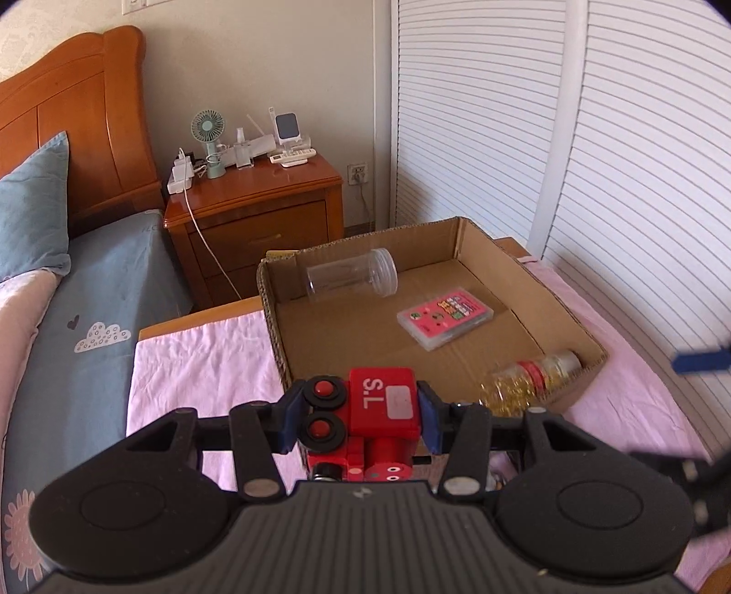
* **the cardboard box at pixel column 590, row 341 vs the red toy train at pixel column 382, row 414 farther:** cardboard box
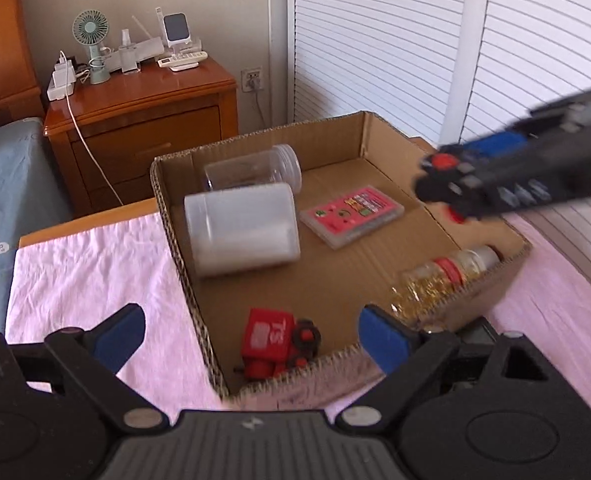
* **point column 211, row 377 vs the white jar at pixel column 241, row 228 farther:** white jar at pixel column 241, row 228
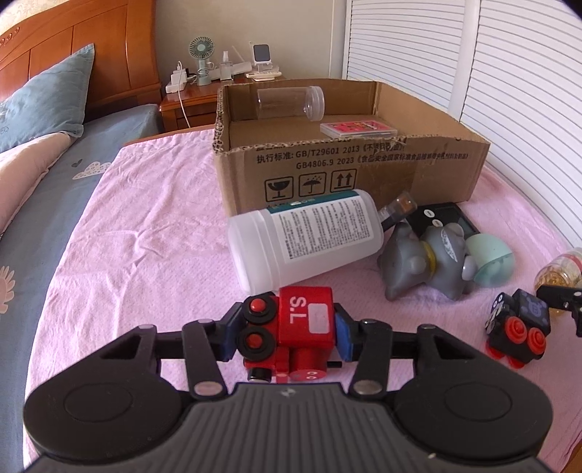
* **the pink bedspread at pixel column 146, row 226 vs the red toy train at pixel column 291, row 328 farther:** pink bedspread
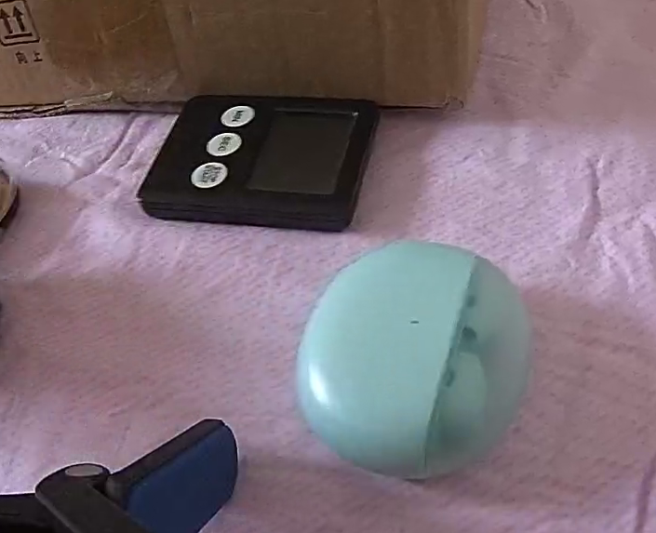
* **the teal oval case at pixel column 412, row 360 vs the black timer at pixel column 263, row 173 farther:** black timer
